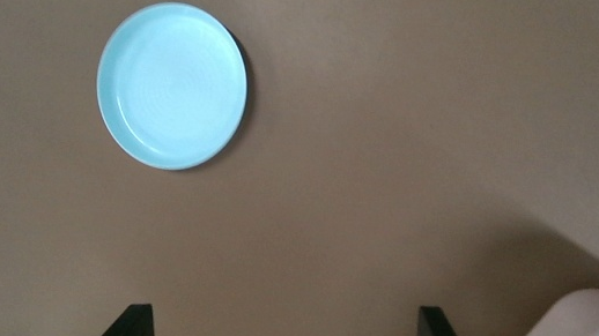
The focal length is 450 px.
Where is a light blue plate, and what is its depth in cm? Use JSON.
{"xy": [172, 87], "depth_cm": 52.1}
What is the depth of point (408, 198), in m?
0.48
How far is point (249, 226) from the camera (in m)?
0.52
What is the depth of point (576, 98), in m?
0.44
